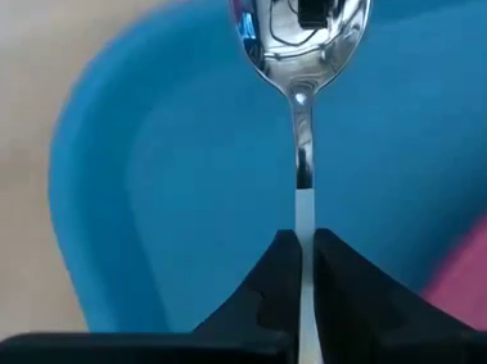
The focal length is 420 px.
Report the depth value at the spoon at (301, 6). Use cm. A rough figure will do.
Approximately 10cm
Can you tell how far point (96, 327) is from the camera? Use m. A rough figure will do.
Approximately 0.15m
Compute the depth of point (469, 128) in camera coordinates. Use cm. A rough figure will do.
Approximately 16cm
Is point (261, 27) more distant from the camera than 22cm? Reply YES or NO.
NO
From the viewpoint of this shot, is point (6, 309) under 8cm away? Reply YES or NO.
NO
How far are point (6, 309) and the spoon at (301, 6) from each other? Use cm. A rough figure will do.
Approximately 16cm
